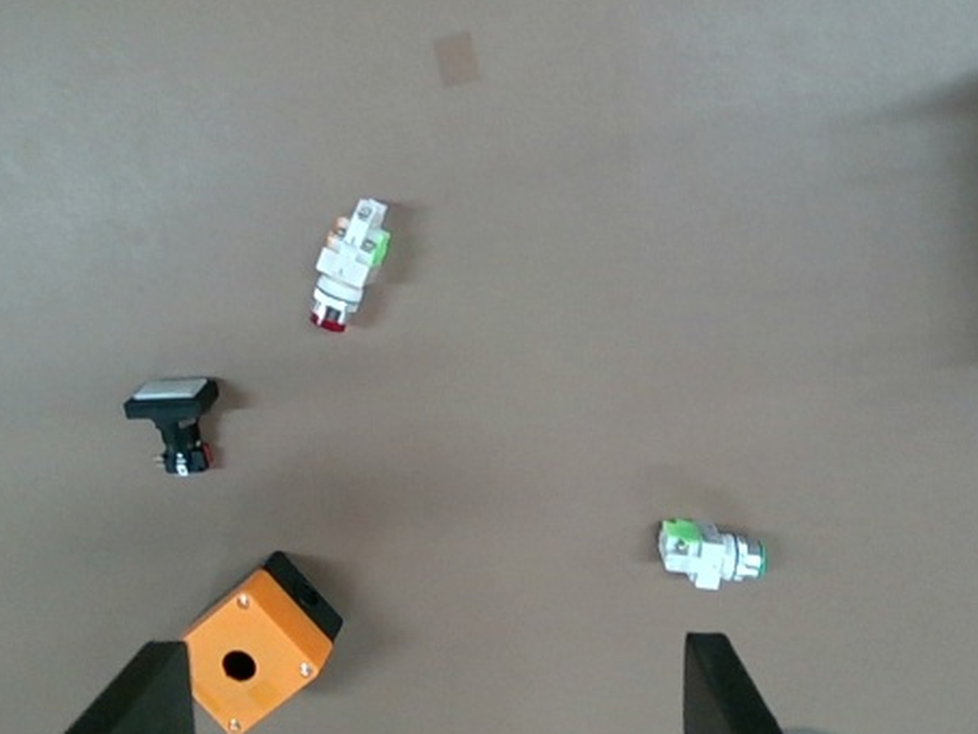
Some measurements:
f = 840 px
Q1. To slide the black-bodied button seen at (179, 418) toward the white-green part without red cap seen at (711, 554), which way do I push it, left or right, from the camera's view?
A. right
B. left
A1. A.

Q2. If the white-green part without red cap seen at (711, 554) were pushed to the right in the image, would it end up nearer the photo's centre?
A. no
B. yes
A2. A.

